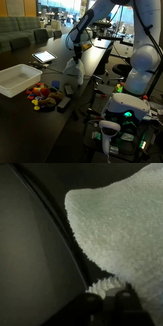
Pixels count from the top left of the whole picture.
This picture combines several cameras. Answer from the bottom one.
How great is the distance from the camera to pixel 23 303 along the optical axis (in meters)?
0.41

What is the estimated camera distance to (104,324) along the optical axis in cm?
12.0

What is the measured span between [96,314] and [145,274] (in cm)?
3.4

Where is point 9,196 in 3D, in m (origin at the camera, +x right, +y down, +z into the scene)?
(-0.106, -0.071, 0.363)

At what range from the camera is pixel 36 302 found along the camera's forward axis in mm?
404

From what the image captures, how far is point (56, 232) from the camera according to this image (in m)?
0.36

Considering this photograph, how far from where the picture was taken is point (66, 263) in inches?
14.78

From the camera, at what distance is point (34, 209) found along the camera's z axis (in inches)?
14.21

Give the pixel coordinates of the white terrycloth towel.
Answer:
(147, 222)

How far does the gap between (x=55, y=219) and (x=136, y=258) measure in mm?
226

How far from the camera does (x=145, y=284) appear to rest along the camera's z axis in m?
0.13

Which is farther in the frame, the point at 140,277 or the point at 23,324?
the point at 23,324

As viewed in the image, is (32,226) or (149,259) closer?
(149,259)

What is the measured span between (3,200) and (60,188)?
0.09m

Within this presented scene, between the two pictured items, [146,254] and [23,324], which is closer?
[146,254]

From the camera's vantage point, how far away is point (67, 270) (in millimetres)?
379

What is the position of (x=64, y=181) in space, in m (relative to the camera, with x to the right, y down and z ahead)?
(-0.023, -0.089, 0.341)

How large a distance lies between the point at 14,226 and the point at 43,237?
1.87 inches
